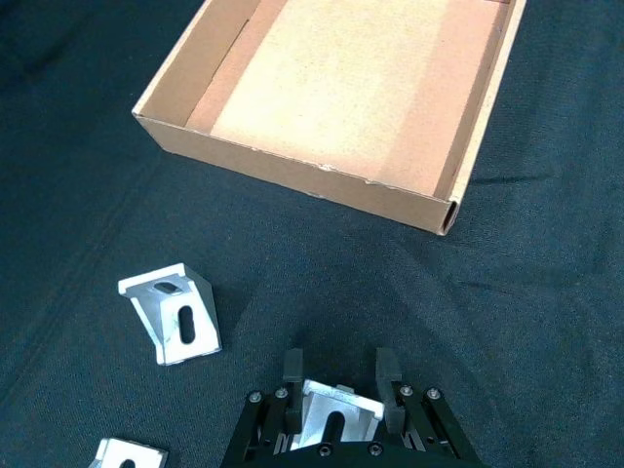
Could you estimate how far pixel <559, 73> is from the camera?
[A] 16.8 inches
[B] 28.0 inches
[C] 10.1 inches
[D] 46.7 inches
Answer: C
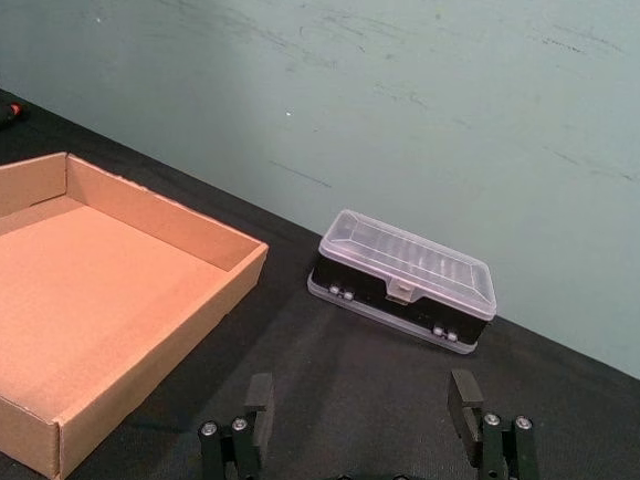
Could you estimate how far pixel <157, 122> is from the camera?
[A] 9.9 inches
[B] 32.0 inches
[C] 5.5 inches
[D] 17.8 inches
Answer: B
